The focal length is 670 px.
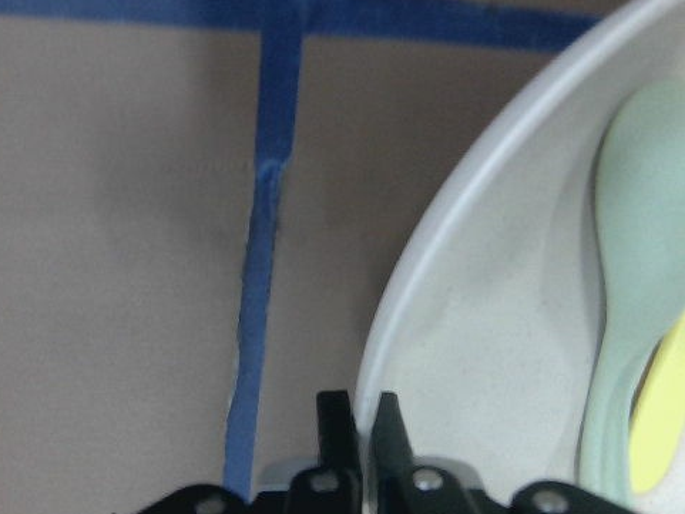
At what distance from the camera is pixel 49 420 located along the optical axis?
20.6 cm

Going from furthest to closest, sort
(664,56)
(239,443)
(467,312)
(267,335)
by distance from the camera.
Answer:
(239,443), (267,335), (467,312), (664,56)

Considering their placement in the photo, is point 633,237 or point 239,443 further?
point 239,443

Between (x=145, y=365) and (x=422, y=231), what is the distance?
10.3cm

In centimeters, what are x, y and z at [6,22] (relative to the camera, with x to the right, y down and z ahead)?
(-7.6, -5.3, 14.8)

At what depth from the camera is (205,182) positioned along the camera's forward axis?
177 mm

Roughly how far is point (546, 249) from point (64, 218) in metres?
0.130

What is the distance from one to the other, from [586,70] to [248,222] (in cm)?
9.3

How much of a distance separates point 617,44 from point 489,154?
0.122ft

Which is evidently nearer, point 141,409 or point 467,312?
point 467,312

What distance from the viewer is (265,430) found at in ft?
0.744

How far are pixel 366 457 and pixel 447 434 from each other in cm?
6.5

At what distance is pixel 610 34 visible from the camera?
147 millimetres

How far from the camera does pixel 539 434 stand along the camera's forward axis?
0.219 meters

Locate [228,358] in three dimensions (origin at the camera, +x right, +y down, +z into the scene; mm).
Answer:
(-36, 32, 208)

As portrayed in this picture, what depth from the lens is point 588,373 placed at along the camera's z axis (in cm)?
21.7

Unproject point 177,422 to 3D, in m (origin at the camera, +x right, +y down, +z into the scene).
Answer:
(-0.055, 0.055, 0.217)

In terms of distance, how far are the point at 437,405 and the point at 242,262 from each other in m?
0.070

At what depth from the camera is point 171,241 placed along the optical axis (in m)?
0.184

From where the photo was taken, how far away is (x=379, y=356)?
0.148 metres

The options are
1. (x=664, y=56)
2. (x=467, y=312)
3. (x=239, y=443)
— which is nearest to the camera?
(x=664, y=56)

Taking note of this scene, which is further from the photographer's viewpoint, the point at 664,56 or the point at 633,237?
the point at 633,237

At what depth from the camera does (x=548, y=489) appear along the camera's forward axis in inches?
4.29
